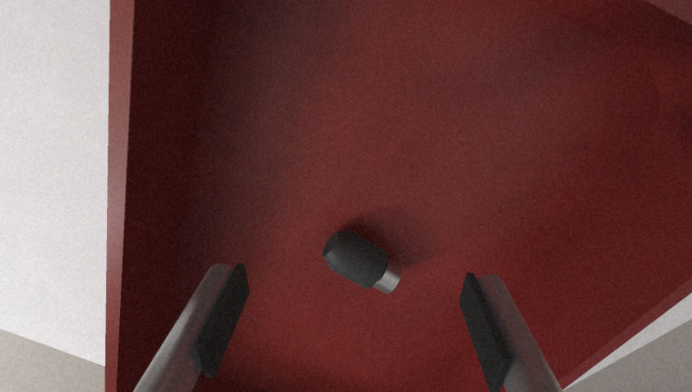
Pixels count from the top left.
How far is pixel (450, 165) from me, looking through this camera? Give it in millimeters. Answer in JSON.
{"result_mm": 148}
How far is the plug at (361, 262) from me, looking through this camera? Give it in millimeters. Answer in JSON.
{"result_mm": 153}
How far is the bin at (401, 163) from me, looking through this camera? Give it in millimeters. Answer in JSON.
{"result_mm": 149}
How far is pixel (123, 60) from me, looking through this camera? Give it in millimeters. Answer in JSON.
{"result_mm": 85}
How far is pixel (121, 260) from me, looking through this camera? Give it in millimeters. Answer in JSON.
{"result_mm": 120}
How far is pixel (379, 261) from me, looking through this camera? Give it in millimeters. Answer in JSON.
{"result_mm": 156}
